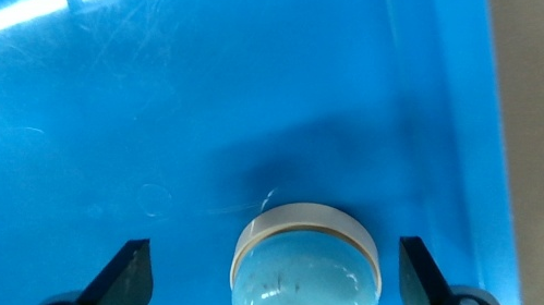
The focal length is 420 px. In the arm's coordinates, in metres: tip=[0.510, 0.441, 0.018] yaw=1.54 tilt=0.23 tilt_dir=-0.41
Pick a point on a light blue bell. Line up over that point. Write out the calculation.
Light blue bell: at (304, 276)
Going straight down, the gripper lands at: (274, 245)
Offset right in the picture ≈ 0.013 m
Offset up in the picture ≈ -0.004 m
Picture right, in the arm's axes = (cos(yaw), sin(yaw)) = (cos(1.54), sin(1.54)) = (0.031, 1.000)
Picture up, in the arm's axes = (-sin(yaw), cos(yaw)) = (-1.000, 0.031)
Move = offset right × picture right + offset up × picture up = 0.013 × (0.031, 1.000) + (-0.004) × (-1.000, 0.031) = (0.004, 0.013) m
New position = tip + move = (0.510, 0.441) + (0.004, 0.013) = (0.514, 0.454) m
Distance to move = √(0.004² + 0.013²) = 0.014 m
Already lined up (within 0.02 m)? 0.014 < 0.02, so yes
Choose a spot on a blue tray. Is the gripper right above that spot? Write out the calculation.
Blue tray: at (448, 47)
Going straight down, the gripper lands at: (274, 245)
Offset right in the picture ≈ 0.056 m
Offset up in the picture ≈ 0.082 m
Picture right, in the arm's axes = (cos(yaw), sin(yaw)) = (cos(1.54), sin(1.54)) = (0.031, 1.000)
Picture up, in the arm's axes = (-sin(yaw), cos(yaw)) = (-1.000, 0.031)
Move = offset right × picture right + offset up × picture up = 0.056 × (0.031, 1.000) + 0.082 × (-1.000, 0.031) = (-0.080, 0.059) m
New position = tip + move = (0.510, 0.441) + (-0.080, 0.059) = (0.430, 0.500) m
Distance to move = √((-0.080)² + 0.059²) = 0.099 m
Lined up (within 0.02 m)? 0.099 ≥ 0.02, so no
